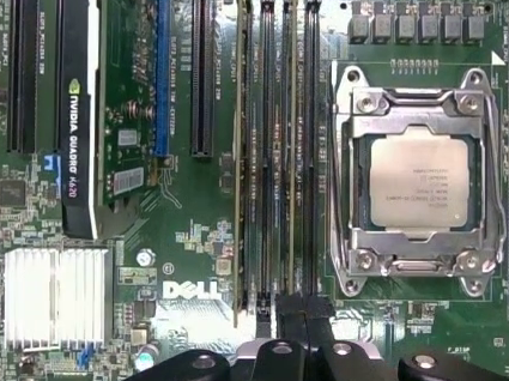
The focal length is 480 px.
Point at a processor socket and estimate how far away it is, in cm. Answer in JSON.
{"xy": [414, 183], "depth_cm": 20.7}
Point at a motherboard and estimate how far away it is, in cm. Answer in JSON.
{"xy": [192, 247], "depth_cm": 21.4}
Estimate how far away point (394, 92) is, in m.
0.211
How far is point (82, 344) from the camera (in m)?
0.211
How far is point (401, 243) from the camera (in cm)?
20.7
